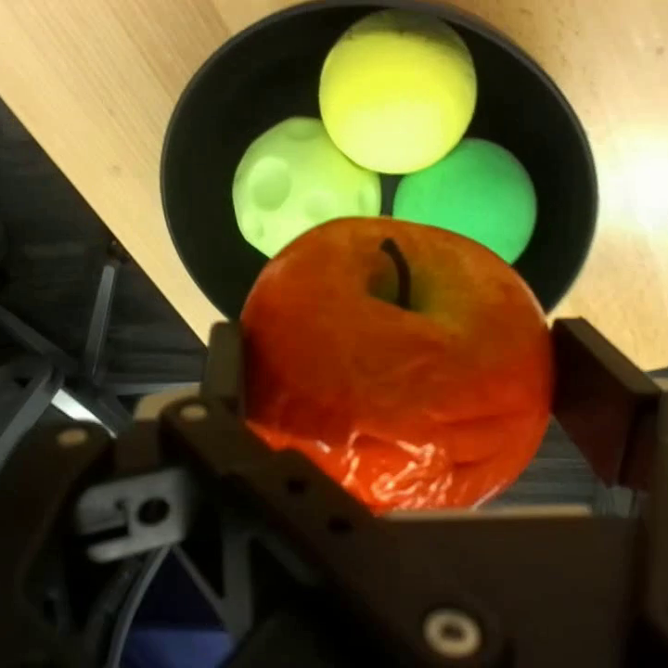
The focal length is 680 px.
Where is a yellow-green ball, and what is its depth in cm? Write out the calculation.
Location: (396, 72)
Edge pixels: (319, 91), (476, 91)
Size in pixels = 476 - 319 = 157 px
Real size: about 6.3 cm
Depth = focal length * real size / size in pixels = 680 * 6.3 / 157 = 27.3 cm
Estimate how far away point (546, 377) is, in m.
0.15
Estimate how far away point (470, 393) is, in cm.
13.5
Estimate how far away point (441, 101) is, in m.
0.27
